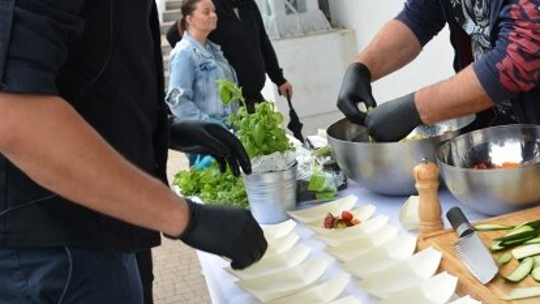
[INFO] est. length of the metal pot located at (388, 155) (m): 0.3
